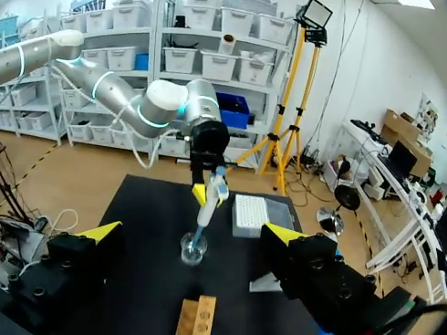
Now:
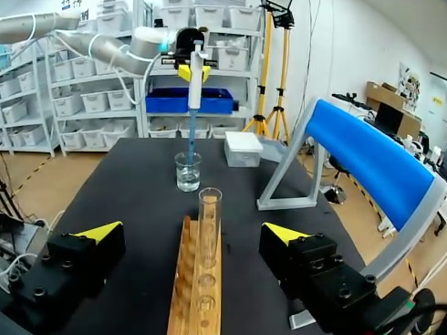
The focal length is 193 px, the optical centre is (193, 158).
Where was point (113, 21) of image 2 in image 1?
[131, 14]
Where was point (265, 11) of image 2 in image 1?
[299, 26]
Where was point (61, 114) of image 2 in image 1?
[70, 105]
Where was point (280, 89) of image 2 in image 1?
[299, 109]
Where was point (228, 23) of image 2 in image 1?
[256, 32]
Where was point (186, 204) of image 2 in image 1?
[187, 282]
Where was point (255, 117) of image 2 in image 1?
[270, 135]
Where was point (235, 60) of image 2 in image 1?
[258, 74]
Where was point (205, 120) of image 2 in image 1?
hidden
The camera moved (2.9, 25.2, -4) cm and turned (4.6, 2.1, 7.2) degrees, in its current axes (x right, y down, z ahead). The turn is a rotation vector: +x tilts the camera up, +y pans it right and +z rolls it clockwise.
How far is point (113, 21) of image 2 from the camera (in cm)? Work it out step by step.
Match in image 1: (131, 14)
Lens distortion: too large to triangulate
Depth by eye ≈ 144.9 cm
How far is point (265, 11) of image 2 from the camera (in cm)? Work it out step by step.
Match in image 1: (299, 26)
Lens distortion: too large to triangulate
Depth by eye ≈ 129.2 cm
